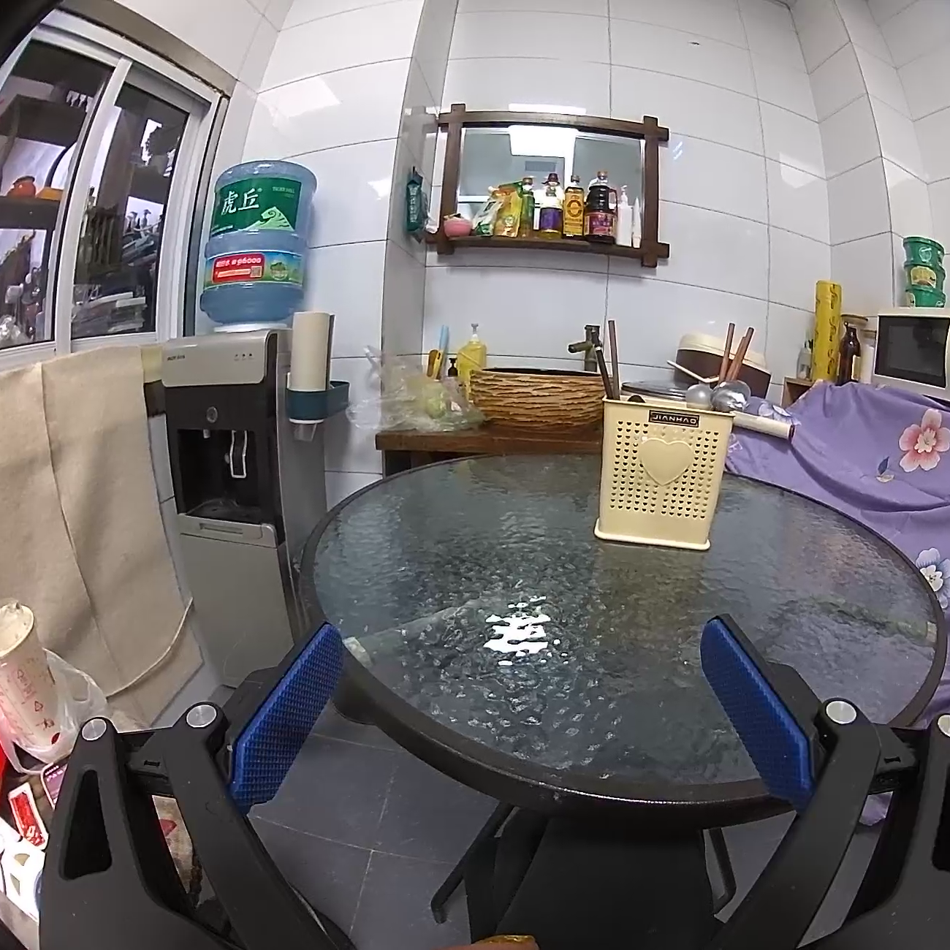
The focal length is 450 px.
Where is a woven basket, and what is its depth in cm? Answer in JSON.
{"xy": [514, 397], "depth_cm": 103.6}
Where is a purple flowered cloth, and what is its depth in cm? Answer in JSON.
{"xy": [859, 440], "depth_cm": 92.1}
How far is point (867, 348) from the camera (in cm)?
102.5
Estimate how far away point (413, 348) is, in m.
1.31
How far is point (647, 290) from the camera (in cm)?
133.0
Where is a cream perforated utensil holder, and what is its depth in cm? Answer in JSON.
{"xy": [663, 453], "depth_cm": 45.0}
